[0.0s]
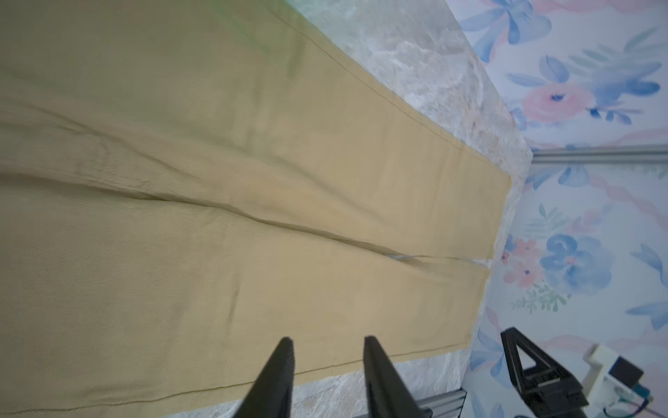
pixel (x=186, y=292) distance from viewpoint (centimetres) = 24.4
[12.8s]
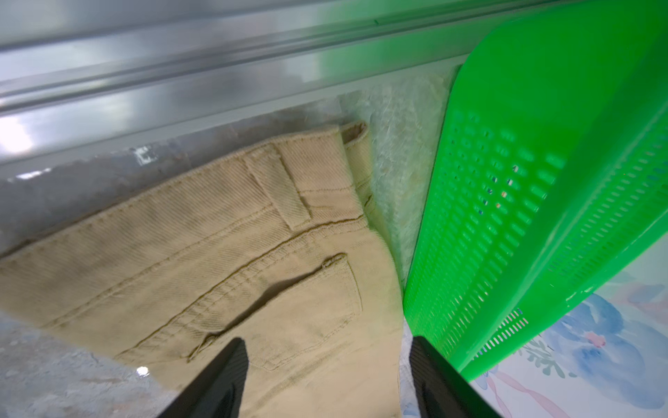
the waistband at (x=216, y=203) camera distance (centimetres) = 12.0
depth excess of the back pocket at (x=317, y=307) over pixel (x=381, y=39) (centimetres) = 9.4
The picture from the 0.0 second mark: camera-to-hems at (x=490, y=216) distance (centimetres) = 56.5
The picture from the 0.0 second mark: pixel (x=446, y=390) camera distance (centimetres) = 59.1
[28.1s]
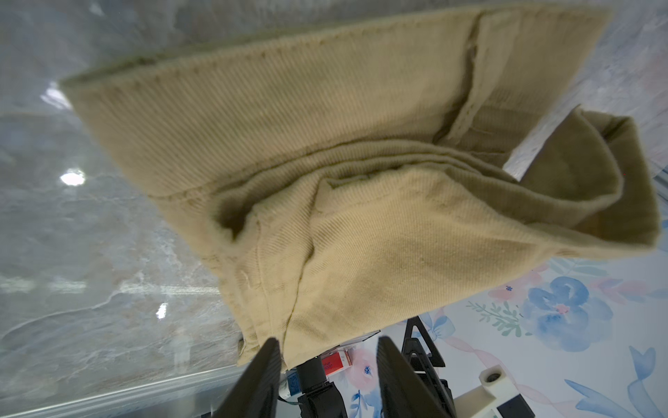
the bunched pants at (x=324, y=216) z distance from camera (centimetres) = 10.7
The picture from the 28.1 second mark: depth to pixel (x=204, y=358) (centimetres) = 29.4
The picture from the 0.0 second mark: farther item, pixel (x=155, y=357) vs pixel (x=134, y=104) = pixel (x=155, y=357)
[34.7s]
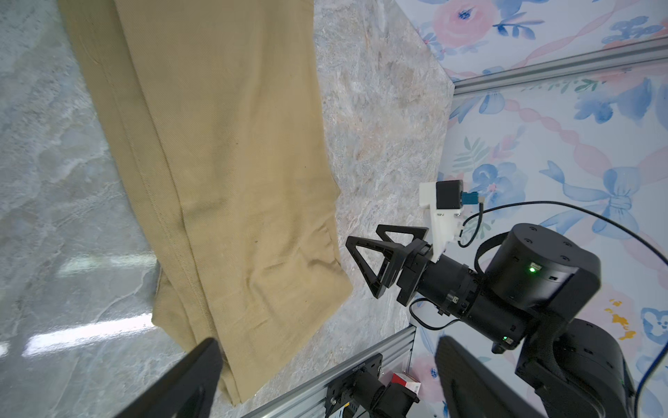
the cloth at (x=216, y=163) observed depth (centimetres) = 27.3
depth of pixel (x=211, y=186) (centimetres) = 27.1
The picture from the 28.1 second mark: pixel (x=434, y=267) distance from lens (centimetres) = 13.9
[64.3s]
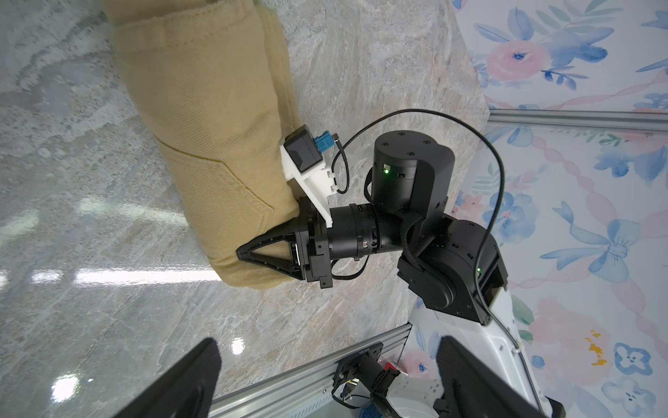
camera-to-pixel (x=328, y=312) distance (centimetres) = 46.6
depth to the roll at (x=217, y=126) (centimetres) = 15.5
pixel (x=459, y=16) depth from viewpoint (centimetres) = 45.4
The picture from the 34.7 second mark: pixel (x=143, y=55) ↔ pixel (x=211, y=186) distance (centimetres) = 12.7
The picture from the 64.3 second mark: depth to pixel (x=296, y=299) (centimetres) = 39.2
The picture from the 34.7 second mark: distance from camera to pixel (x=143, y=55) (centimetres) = 21.7
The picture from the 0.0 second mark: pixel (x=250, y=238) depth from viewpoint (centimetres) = 26.7
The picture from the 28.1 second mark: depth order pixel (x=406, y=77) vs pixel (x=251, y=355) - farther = pixel (x=251, y=355)
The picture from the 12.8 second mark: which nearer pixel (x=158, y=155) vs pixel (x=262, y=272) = pixel (x=158, y=155)
